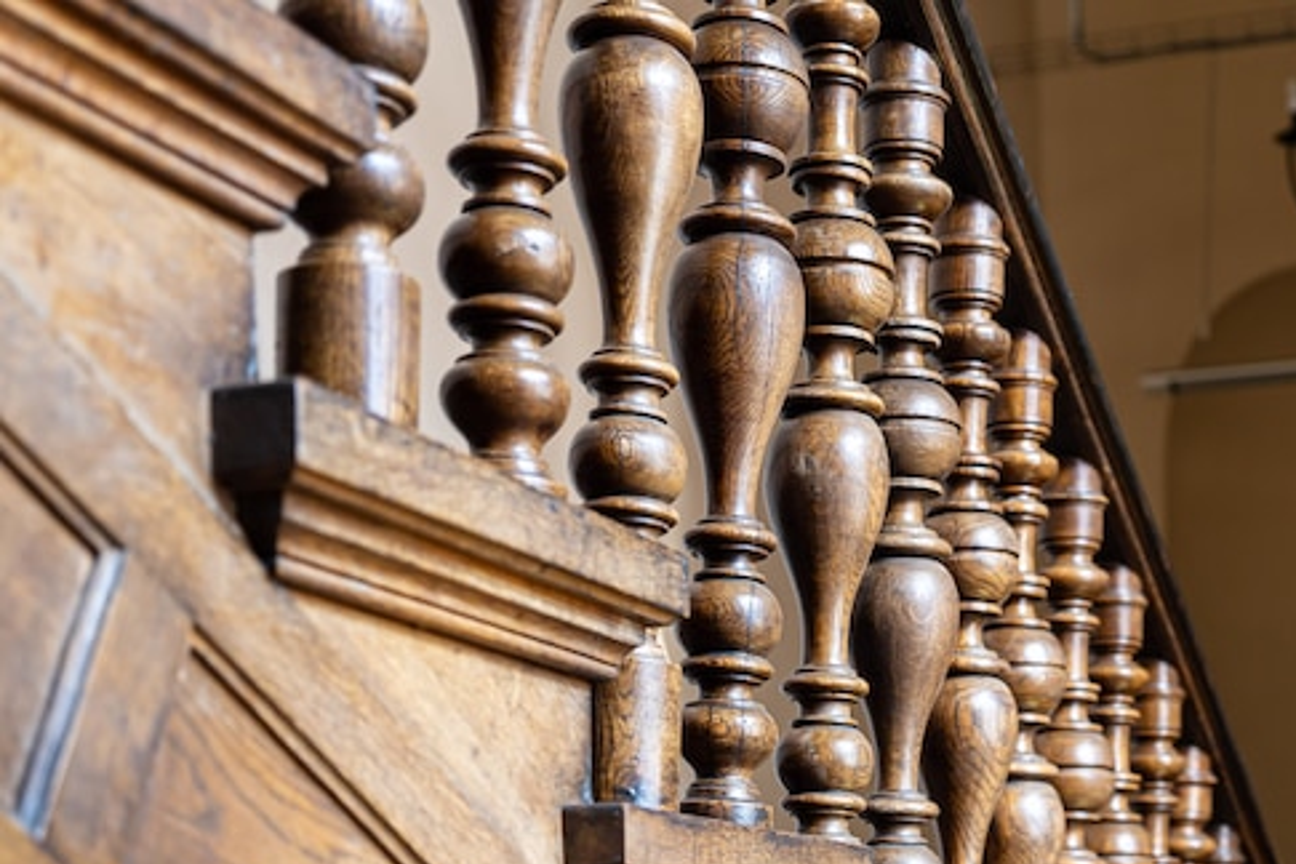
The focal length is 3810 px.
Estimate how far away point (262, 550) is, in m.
2.03
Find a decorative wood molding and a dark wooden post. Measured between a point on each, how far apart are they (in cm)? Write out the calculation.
Decorative wood molding: at (433, 532), depth: about 211.3 cm
Dark wooden post: at (902, 561), depth: about 278.7 cm
Offset across the image: about 27.3 cm
Depth offset = 278.7 - 211.3 = 67.4 cm
Straight-line distance = sqrt(offset across the image^2 + depth offset^2) = sqrt(27.3^2 + 67.4^2) = 72.7 cm
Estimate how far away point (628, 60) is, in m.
2.38
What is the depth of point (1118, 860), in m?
3.40
